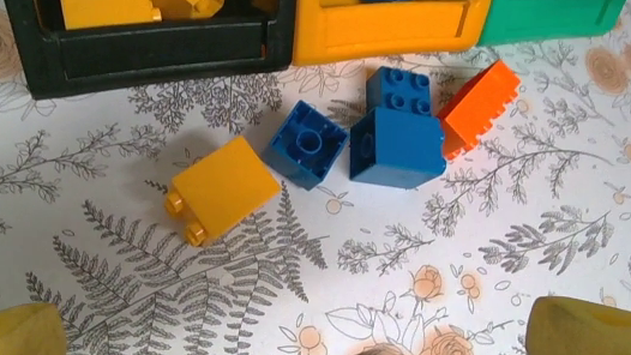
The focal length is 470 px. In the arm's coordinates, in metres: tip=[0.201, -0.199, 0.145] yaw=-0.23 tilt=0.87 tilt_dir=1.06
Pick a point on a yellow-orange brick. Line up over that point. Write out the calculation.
Yellow-orange brick: at (223, 190)
Where the gripper would land: (201, 329)
Offset right in the picture ≈ 0.001 m
Offset up in the picture ≈ 0.057 m
Picture right, in the arm's axes = (cos(yaw), sin(yaw)) = (cos(-0.23), sin(-0.23)) = (0.974, -0.228)
Picture up, in the arm's axes = (-sin(yaw), cos(yaw)) = (0.228, 0.974)
Move = offset right × picture right + offset up × picture up = 0.001 × (0.974, -0.228) + 0.057 × (0.228, 0.974) = (0.014, 0.055) m
Goal = tip + move = (0.201, -0.199) + (0.014, 0.055) = (0.215, -0.144) m
Distance to move = √(0.014² + 0.055²) = 0.057 m
Lined up to begin with (within 0.02 m)? 0.057 ≥ 0.02, so no
